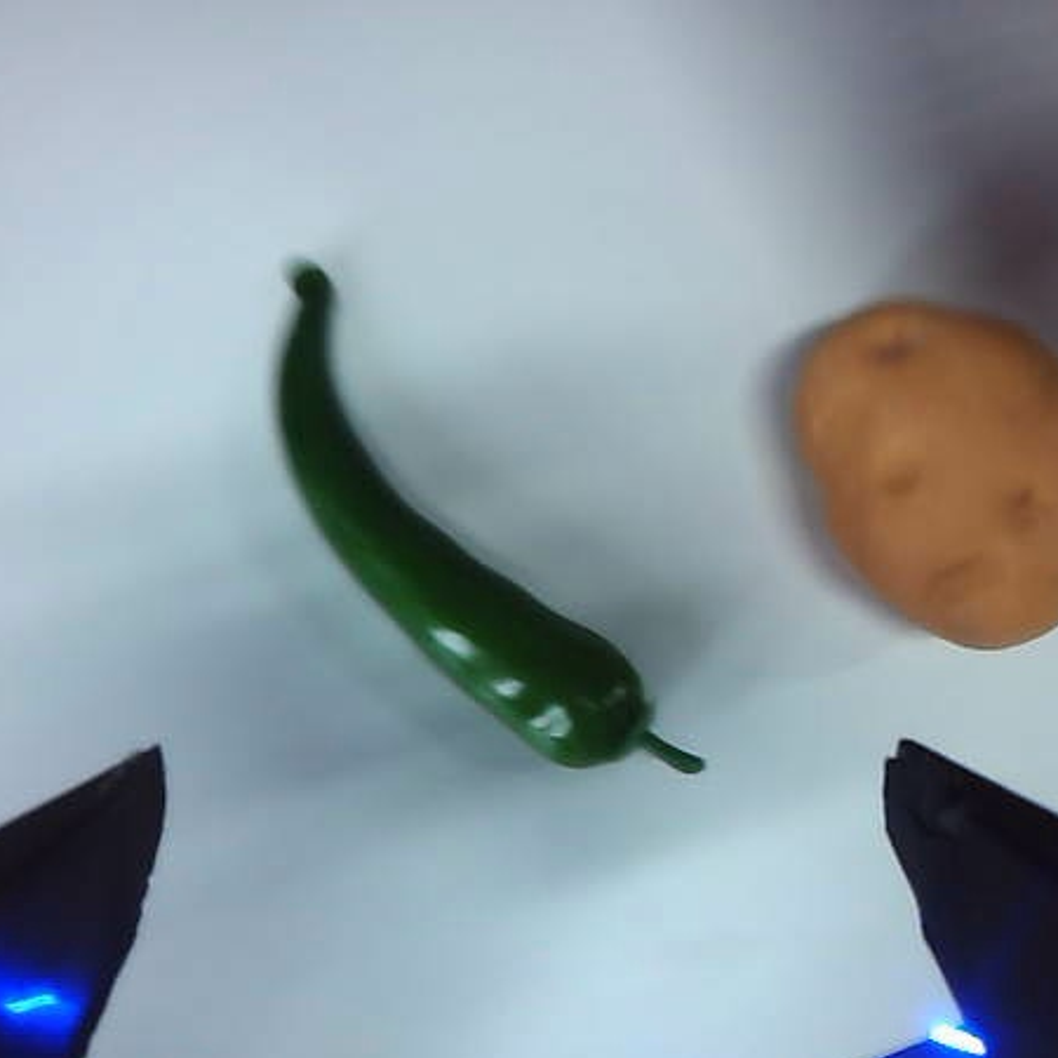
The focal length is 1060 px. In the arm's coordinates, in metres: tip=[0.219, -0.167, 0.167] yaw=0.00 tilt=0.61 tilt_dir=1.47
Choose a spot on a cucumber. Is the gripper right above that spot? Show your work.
Cucumber: pixel (443, 560)
Where the gripper would land: (495, 809)
Error right in the image ≈ -0.014 m
Error up in the image ≈ 0.056 m
Image right, in the arm's axes = (cos(yaw), sin(yaw)) = (cos(0.00), sin(0.00)) = (1.000, 0.000)
Image up, in the arm's axes = (-sin(yaw), cos(yaw)) = (0.000, 1.000)
Move = error right × image right + error up × image up = -0.014 × (1.000, 0.000) + 0.056 × (0.000, 1.000) = (-0.014, 0.056) m
Goal = tip + move = (0.219, -0.167) + (-0.014, 0.056) = (0.205, -0.111) m
Length of the move = √((-0.014)² + 0.056²) = 0.058 m
Lined up (within 0.02 m)? 0.058 ≥ 0.02, so no
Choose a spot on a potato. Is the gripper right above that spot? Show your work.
Potato: pixel (953, 471)
Where the gripper would land: (495, 809)
Error right in the image ≈ 0.101 m
Error up in the image ≈ 0.072 m
Image right, in the arm's axes = (cos(yaw), sin(yaw)) = (cos(0.00), sin(0.00)) = (1.000, 0.000)
Image up, in the arm's axes = (-sin(yaw), cos(yaw)) = (0.000, 1.000)
Move = error right × image right + error up × image up = 0.101 × (1.000, 0.000) + 0.072 × (0.000, 1.000) = (0.101, 0.072) m
Goal = tip + move = (0.219, -0.167) + (0.101, 0.072) = (0.320, -0.095) m
Length of the move = √(0.101² + 0.072²) = 0.124 m
Lined up (within 0.02 m)? 0.124 ≥ 0.02, so no
